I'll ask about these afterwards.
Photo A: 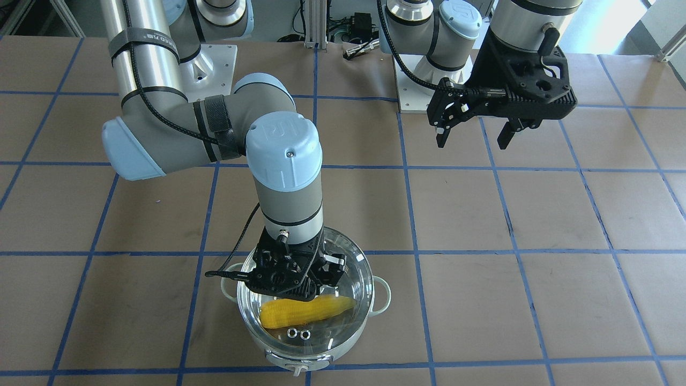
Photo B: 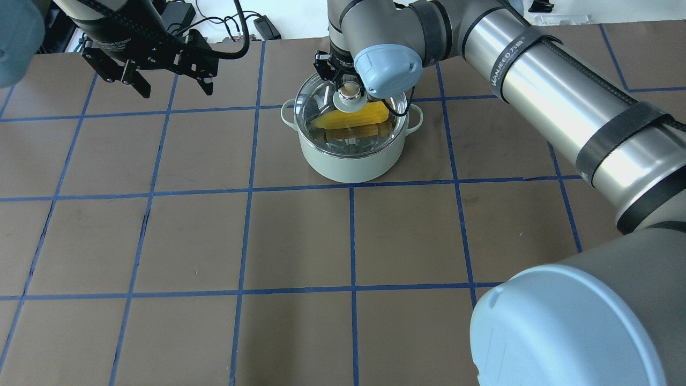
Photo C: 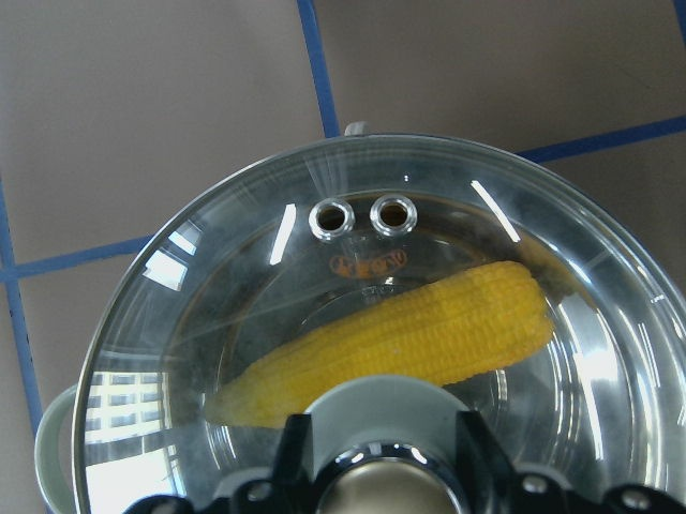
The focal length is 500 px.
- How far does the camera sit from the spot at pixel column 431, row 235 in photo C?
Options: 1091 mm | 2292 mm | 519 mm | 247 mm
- 247 mm
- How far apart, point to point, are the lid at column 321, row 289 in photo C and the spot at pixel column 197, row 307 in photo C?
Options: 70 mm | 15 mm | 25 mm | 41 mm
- 70 mm
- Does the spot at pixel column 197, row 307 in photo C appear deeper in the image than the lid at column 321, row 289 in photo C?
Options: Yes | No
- No
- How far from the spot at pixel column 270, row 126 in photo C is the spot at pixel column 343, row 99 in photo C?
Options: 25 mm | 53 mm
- 53 mm
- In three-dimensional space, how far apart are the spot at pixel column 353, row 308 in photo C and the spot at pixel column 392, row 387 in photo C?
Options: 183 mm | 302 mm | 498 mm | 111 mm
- 111 mm
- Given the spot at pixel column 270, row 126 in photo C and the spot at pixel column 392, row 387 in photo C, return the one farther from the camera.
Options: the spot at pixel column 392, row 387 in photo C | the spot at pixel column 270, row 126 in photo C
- the spot at pixel column 270, row 126 in photo C
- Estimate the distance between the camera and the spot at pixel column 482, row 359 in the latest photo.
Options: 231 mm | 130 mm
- 231 mm
